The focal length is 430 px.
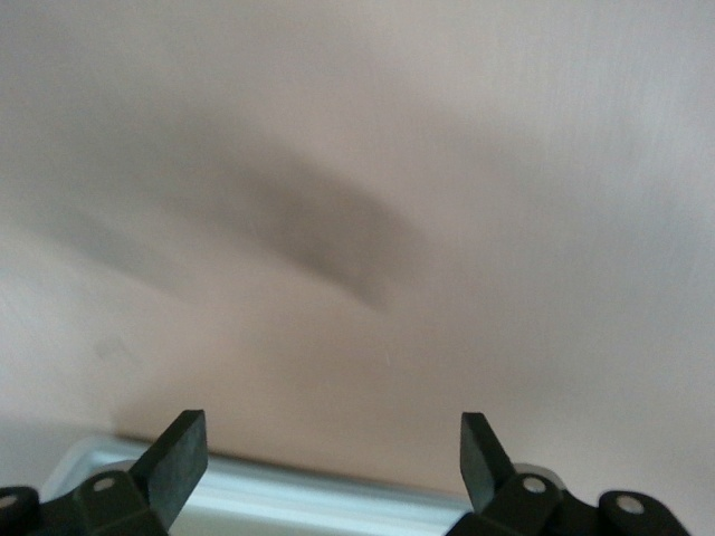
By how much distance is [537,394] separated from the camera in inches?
9.44

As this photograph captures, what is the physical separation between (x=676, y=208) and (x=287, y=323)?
0.18m

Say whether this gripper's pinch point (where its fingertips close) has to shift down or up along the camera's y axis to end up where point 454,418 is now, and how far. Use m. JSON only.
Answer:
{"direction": "down", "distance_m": 0.024}

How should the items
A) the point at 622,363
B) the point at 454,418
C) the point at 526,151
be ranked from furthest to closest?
the point at 454,418
the point at 622,363
the point at 526,151

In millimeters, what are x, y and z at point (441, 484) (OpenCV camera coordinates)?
(55, 143, 291)

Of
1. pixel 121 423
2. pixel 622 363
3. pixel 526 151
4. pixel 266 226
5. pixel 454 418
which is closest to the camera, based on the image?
pixel 526 151

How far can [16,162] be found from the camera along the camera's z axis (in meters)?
0.18

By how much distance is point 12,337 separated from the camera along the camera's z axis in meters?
0.24

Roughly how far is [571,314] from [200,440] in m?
0.17

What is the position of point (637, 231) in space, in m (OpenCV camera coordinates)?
(0.118, -0.018, 0.183)

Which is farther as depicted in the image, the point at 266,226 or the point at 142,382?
the point at 142,382

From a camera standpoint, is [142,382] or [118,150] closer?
[118,150]

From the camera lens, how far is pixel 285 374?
0.24m

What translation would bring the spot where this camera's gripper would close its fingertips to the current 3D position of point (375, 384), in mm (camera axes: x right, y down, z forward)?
(19, 1, 79)

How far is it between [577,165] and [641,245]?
0.05 m

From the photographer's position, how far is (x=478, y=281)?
20.2 centimetres

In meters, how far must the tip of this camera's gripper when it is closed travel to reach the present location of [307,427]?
0.11

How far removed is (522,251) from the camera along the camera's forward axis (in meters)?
0.19

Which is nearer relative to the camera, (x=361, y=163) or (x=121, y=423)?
(x=361, y=163)

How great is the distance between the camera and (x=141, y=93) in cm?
16.6

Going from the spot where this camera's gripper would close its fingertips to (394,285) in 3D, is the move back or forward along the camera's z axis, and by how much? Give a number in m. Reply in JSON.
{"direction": "forward", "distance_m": 0.042}

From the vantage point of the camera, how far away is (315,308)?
0.22 metres

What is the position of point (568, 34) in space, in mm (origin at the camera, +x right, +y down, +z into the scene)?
(71, -81, 146)

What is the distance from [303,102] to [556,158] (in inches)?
3.97

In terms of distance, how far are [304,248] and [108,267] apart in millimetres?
99

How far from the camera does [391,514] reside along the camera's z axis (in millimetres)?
279

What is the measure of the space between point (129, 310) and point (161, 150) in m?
0.09
